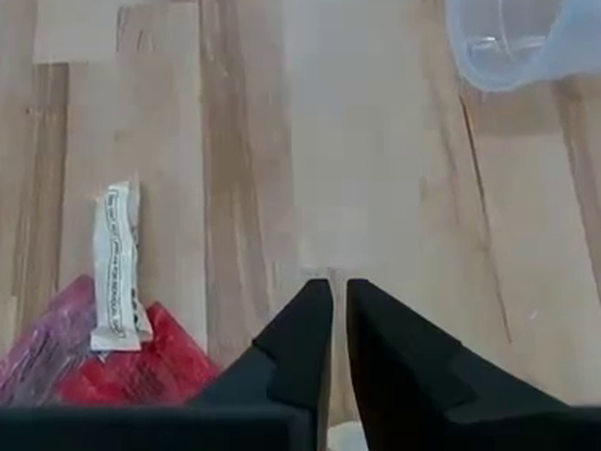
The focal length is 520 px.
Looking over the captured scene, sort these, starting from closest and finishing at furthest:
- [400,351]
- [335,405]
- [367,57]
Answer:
1. [400,351]
2. [335,405]
3. [367,57]

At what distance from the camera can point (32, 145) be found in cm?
25.2

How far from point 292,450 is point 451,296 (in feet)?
0.69

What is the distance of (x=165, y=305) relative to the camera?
23.0 cm

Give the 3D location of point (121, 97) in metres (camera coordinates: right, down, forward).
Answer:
(-0.091, -0.065, 0.259)

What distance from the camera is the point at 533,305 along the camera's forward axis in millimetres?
230

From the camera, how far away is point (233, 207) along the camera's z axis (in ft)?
0.80

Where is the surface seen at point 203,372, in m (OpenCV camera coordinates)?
(-0.042, 0.063, 0.221)

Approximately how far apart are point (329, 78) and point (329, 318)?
0.20 metres

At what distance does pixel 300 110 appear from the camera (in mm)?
257

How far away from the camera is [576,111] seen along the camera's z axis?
25.8 centimetres

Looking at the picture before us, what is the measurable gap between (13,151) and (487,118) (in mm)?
237

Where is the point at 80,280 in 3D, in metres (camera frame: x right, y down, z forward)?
(-0.101, 0.025, 0.233)

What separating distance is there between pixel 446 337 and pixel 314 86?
0.20 meters

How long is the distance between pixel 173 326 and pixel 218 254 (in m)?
0.04

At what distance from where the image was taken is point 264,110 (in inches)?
10.13

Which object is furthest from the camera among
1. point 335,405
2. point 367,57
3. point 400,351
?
point 367,57

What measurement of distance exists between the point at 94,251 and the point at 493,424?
21.5 centimetres

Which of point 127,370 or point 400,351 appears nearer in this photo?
point 400,351

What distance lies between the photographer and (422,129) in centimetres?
25.5

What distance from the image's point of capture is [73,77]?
0.26 meters
